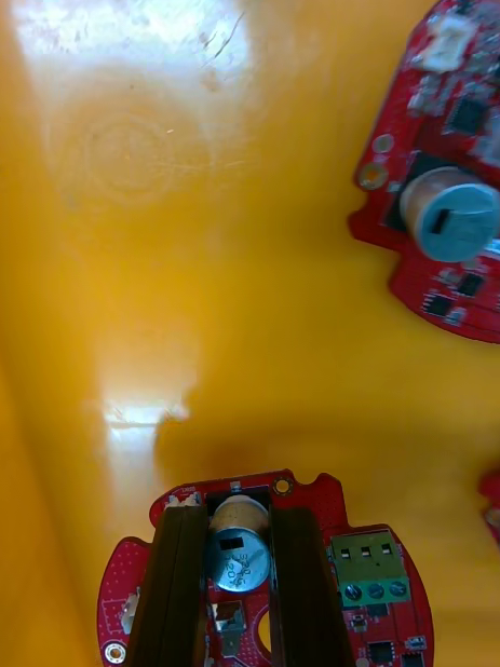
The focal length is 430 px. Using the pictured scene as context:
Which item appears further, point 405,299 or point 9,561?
point 9,561

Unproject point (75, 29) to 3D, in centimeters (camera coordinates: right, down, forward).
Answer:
(-3.8, -6.5, 8.7)

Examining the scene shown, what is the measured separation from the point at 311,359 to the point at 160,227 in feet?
0.181

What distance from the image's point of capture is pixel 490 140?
8.8cm

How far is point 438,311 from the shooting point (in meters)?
0.111

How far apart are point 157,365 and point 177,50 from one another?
0.080m

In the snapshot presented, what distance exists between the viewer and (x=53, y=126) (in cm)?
9.6

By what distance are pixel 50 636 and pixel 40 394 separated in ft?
0.330

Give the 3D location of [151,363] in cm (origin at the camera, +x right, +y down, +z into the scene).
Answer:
(-2.9, 0.9, 12.3)

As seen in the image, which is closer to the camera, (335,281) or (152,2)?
(152,2)

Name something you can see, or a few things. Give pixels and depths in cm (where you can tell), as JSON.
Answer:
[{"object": "bin", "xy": [8, 547], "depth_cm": 13.4}, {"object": "circuit board", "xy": [125, 590]}]

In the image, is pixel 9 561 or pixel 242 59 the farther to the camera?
pixel 9 561

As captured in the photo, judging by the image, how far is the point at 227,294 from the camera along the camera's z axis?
0.372 feet

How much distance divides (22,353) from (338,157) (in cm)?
10.3

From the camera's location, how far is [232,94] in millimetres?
92

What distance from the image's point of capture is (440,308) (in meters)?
0.111

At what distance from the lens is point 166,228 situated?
0.347ft

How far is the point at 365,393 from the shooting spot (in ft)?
0.414
